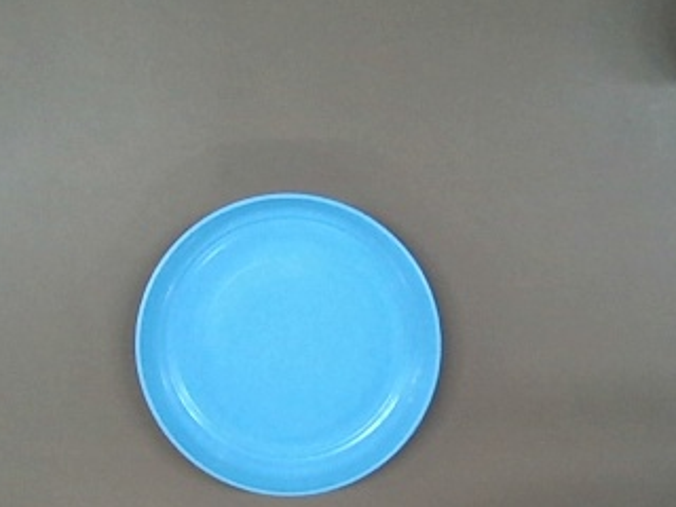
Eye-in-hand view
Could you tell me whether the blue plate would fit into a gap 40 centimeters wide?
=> yep
